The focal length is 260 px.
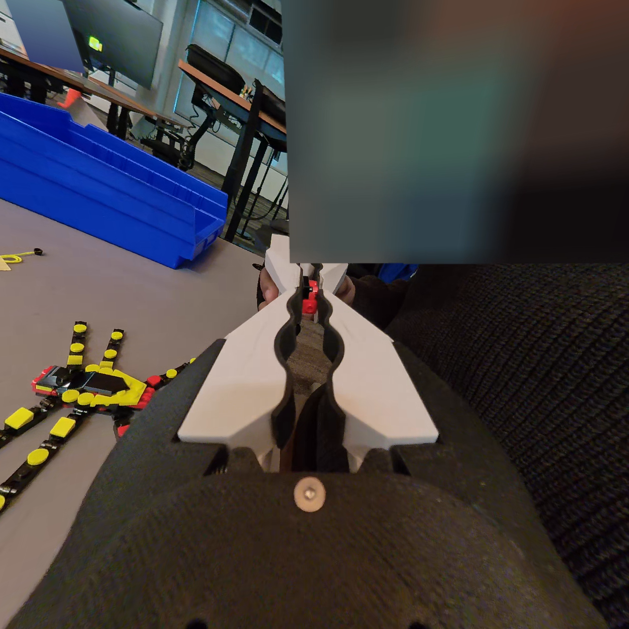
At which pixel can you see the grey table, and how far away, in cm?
[143, 306], 29.4 cm

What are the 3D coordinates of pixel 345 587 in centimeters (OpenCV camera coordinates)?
(0.5, 4.1, 4.0)

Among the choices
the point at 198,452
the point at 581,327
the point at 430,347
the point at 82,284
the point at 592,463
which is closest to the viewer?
the point at 198,452

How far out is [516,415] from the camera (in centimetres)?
14.7

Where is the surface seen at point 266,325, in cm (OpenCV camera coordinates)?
(-1.9, 0.4, 10.2)

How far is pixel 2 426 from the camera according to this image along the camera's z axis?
0.15 meters

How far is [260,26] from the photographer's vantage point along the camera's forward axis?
4.55 m

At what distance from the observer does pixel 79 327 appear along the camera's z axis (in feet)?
0.73

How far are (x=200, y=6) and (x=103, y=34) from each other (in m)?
2.01

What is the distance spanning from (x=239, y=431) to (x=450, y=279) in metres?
0.24

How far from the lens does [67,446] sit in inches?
6.25

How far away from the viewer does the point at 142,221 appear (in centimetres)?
35.0

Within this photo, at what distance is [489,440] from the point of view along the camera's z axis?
6.4cm

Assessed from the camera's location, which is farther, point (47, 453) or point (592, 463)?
point (47, 453)

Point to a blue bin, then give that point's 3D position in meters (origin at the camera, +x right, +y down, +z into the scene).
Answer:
(102,183), at (-0.259, -0.160, 0.323)

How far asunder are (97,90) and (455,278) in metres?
3.50

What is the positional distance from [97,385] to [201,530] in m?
0.18

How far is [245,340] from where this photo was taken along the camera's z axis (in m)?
0.09

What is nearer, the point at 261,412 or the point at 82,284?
the point at 261,412
